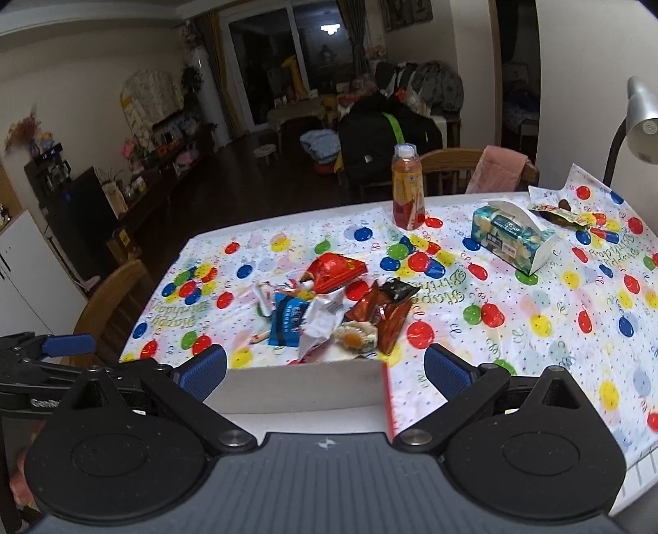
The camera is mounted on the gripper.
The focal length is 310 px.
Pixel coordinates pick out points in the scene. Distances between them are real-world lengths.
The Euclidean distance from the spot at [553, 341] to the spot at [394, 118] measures 1.83 m.
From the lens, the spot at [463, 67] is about 1.63 m away.
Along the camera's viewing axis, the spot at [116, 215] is 2.20 m out.
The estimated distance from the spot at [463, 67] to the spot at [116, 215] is 2.99 m.
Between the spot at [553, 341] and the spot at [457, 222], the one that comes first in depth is the spot at [553, 341].
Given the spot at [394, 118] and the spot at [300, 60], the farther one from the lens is the spot at [300, 60].
